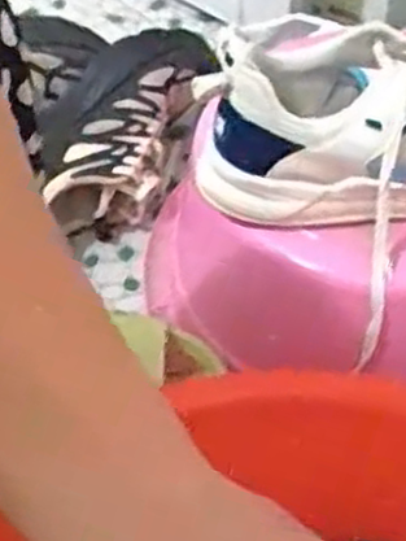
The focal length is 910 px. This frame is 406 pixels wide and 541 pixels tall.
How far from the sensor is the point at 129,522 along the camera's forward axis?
28.7 cm

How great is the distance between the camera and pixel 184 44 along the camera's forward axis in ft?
2.862

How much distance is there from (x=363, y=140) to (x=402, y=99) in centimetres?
3.9

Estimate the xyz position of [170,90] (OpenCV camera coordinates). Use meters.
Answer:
(-0.031, -0.175, 0.879)

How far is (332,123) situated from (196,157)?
103 millimetres

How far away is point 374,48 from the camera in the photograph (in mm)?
617

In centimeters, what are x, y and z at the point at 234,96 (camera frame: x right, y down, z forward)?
(2.0, -11.3, 58.8)

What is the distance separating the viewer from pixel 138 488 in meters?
0.287

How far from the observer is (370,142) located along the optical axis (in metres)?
0.573

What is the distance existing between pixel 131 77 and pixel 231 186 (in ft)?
0.906

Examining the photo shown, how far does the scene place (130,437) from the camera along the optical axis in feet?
0.932

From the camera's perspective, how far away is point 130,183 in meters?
0.824

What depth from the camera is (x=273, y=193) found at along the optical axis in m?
0.618

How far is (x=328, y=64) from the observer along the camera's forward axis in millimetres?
631

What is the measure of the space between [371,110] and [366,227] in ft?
0.299

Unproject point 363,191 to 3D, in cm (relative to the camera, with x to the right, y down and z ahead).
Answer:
(10.8, -5.3, 61.5)
